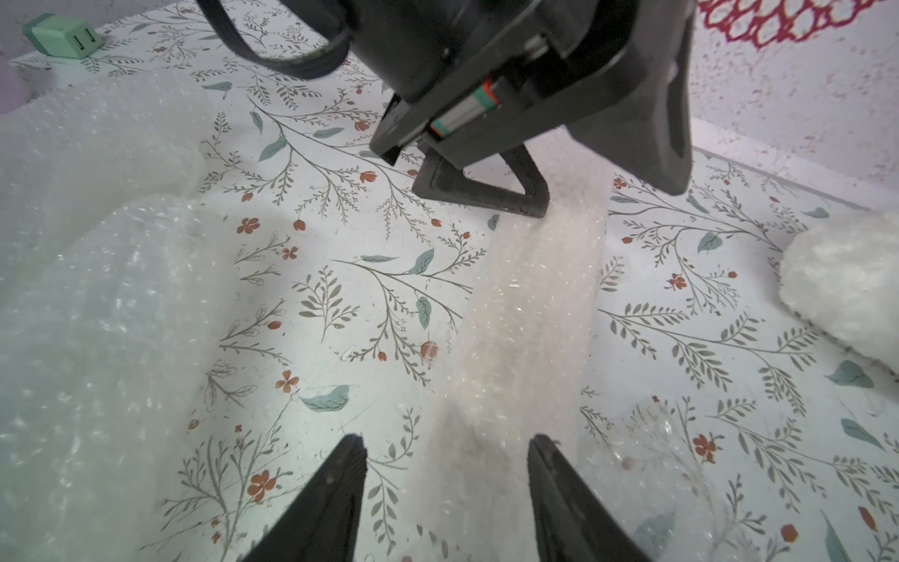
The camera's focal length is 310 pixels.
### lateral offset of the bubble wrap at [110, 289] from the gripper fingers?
Left 0.144 m

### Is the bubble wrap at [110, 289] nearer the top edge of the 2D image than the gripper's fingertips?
Yes

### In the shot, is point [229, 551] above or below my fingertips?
Below

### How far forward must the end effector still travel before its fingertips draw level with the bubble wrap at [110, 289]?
Approx. 0.053 m

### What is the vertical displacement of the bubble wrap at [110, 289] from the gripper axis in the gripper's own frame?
Up 0.023 m

